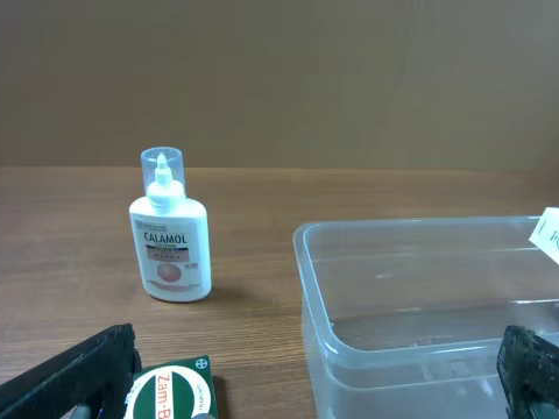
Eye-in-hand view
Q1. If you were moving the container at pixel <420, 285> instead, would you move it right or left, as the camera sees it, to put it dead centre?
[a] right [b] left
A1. [b] left

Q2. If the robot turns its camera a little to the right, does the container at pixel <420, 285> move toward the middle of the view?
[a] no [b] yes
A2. [b] yes

